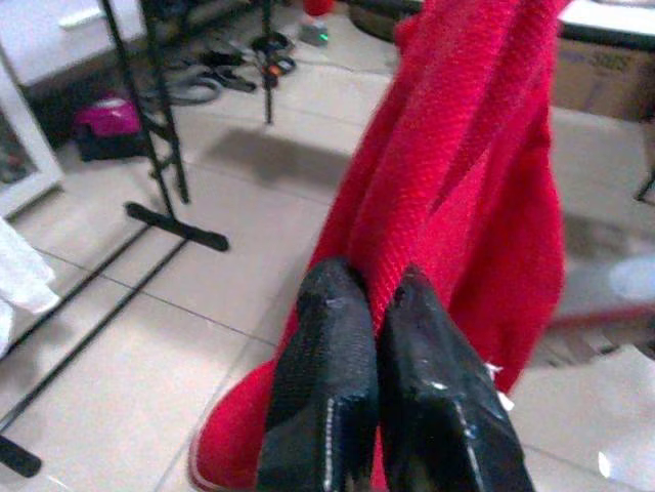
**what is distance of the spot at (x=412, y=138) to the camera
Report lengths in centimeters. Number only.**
6.9

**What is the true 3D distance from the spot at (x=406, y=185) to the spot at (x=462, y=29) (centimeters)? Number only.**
2.7

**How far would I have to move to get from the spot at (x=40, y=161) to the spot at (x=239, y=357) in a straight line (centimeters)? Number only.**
84.6

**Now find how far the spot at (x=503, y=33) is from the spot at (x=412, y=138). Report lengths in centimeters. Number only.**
2.1

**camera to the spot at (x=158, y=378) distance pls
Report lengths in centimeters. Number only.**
92.9

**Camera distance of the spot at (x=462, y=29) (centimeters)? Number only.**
6.7

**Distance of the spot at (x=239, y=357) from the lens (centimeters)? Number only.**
97.8

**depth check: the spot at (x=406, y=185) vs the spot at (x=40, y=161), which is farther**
spot at (x=40, y=161)

